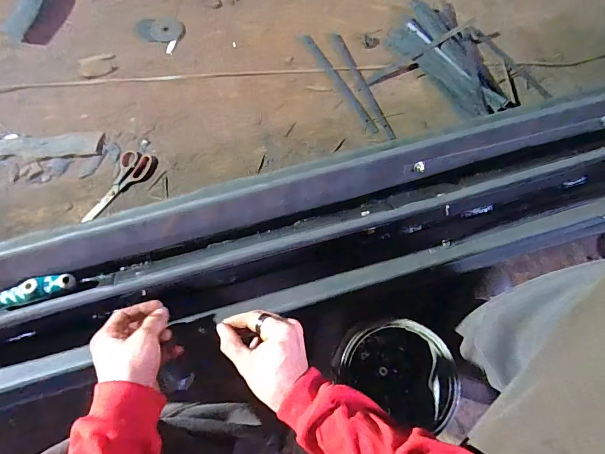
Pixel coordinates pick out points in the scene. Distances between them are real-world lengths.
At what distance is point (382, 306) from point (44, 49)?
1.045 metres

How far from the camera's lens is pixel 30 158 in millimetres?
853

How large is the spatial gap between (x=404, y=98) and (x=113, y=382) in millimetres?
836

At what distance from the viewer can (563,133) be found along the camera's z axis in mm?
534

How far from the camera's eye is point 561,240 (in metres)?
0.558

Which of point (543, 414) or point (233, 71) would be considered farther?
point (233, 71)

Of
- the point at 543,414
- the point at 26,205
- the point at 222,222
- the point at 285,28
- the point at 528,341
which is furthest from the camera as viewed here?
the point at 285,28

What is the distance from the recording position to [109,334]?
14.74 inches

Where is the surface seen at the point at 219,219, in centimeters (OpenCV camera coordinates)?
(-11.1, -1.0, 48.8)

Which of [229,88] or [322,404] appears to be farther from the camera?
[229,88]

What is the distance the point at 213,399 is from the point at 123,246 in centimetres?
33.9

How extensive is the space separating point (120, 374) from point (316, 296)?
0.776ft

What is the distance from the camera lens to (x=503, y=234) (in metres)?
0.484

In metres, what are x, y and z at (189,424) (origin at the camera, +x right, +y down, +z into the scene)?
(-0.150, 0.262, 0.487)

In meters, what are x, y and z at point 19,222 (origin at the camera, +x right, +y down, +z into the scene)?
(-0.630, -0.011, 0.815)

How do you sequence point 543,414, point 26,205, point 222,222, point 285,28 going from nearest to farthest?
point 543,414 < point 222,222 < point 26,205 < point 285,28

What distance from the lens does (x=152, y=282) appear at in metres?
0.425

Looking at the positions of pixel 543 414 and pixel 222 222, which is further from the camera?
pixel 222 222

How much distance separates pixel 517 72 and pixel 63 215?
1.132 m

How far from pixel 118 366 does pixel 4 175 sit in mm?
754

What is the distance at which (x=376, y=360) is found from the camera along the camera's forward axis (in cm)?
68.9

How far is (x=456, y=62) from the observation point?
2.925 ft

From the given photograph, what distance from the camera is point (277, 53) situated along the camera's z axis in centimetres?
93.2
